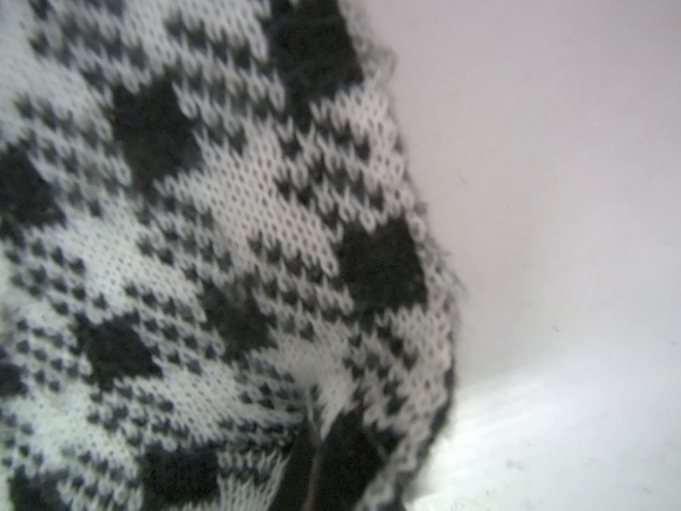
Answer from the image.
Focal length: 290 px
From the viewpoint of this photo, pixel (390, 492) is 7 cm away.
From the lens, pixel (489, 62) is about 9 cm away.
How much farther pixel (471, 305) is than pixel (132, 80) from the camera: 3 cm.
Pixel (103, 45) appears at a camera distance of 7 cm.
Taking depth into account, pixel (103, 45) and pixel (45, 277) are 6 cm apart.
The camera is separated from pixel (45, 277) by 8 cm.
